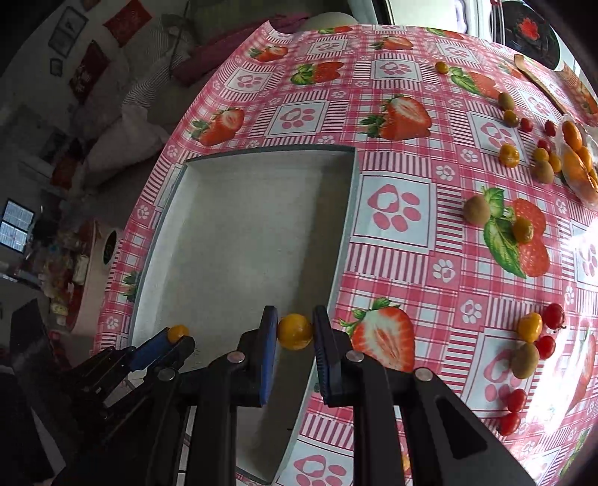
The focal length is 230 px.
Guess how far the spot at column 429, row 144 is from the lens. 18.2 centimetres
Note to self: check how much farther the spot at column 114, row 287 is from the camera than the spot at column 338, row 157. 3.0 centimetres
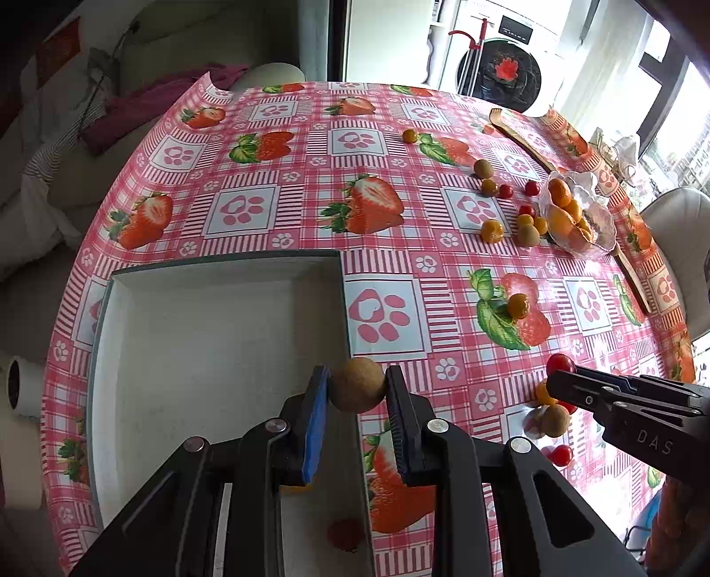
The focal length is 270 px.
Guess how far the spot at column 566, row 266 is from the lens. 25.3 centimetres
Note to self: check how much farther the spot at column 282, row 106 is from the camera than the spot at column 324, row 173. 8.1 centimetres
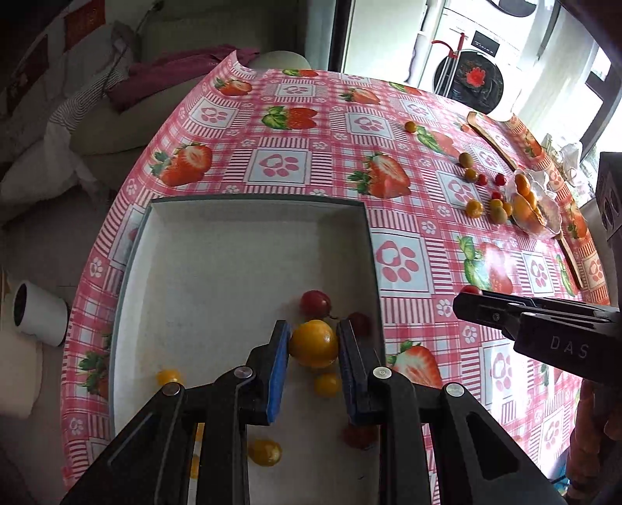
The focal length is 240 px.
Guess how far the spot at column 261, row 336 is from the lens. 18.0 centimetres
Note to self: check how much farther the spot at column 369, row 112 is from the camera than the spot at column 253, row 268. 14.1 centimetres
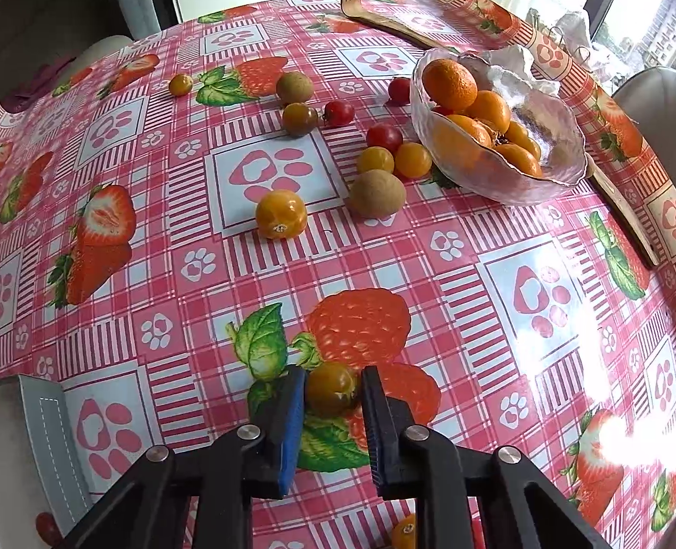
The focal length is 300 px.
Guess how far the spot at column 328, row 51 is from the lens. 23.4 centimetres
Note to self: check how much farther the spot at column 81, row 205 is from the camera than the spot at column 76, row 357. 3.9 centimetres
